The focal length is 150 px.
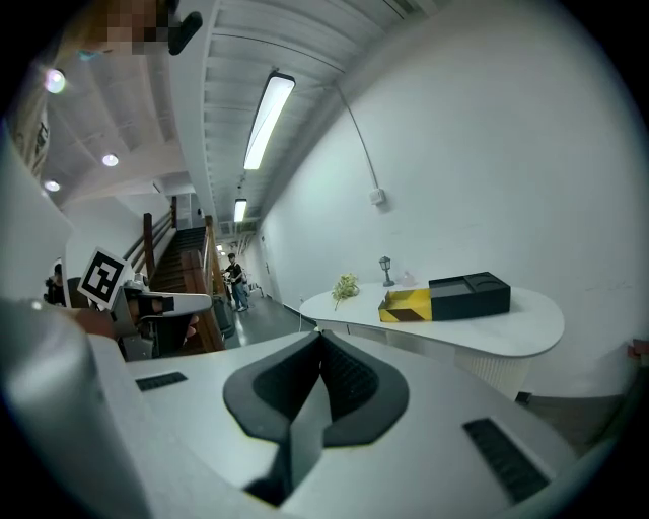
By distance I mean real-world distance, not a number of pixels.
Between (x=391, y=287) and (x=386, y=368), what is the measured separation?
917 millimetres

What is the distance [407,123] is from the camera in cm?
69.0

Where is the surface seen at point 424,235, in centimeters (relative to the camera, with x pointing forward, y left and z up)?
(78.8, -56.4, 11.3)

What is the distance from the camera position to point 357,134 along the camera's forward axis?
100.0cm

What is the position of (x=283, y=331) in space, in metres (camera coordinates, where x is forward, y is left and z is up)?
(2.049, 0.635, -1.129)

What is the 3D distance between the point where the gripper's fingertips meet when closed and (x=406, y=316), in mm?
482

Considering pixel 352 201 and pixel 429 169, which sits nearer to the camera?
pixel 429 169

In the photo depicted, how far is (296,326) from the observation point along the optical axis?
2.16 meters

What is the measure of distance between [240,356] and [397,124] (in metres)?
1.22

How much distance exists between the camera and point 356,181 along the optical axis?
1116 mm

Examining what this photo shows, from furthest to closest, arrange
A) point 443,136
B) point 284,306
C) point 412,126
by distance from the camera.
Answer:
point 284,306, point 412,126, point 443,136

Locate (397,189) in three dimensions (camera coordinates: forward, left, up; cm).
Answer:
(86.8, -44.4, 41.9)

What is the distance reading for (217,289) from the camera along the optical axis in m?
2.57

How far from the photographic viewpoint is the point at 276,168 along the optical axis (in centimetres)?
231.6

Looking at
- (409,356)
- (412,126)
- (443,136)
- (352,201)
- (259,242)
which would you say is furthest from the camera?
(259,242)

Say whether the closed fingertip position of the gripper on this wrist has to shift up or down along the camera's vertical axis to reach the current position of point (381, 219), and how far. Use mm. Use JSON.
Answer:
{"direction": "up", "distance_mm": 301}

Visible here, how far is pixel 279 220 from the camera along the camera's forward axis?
2.60 metres

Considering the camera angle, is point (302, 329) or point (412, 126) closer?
point (412, 126)

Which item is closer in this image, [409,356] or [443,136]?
[409,356]

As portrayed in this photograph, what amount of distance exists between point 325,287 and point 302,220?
88.2 cm

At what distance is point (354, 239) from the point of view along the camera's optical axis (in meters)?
1.25

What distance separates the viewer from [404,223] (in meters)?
0.88

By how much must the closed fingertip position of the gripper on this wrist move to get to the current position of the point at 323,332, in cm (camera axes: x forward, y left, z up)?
(0.1, -0.5, -0.6)

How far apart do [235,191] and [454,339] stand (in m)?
3.44

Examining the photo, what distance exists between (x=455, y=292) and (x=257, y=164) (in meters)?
2.10

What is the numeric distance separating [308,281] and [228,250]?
3.24m

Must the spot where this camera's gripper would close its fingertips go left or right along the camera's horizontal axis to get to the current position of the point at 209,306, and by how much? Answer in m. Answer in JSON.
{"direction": "left", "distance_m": 0.175}
